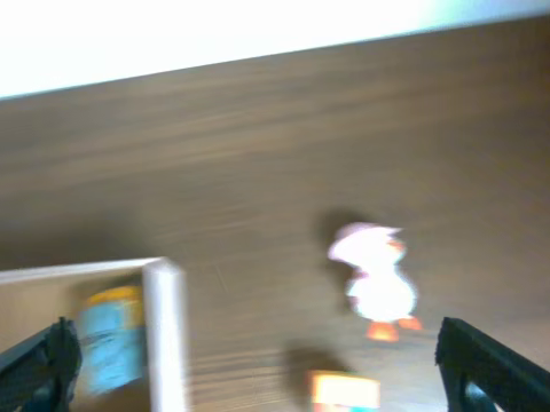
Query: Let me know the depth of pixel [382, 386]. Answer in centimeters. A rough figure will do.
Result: 42 cm
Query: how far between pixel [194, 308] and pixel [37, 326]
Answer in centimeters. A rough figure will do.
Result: 16 cm
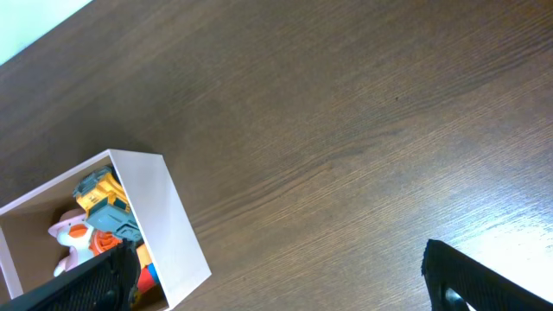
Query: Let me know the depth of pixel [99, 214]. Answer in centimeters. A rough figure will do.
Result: 32 cm
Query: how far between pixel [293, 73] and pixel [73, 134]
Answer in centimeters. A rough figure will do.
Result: 36 cm
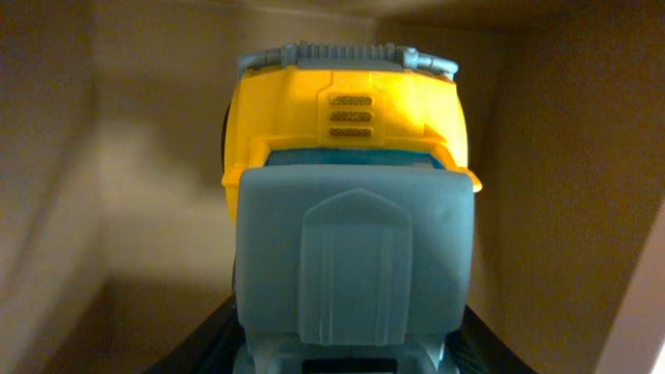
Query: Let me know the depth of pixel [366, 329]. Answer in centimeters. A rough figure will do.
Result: 6 cm
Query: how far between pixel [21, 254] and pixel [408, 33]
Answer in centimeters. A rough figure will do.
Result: 17 cm
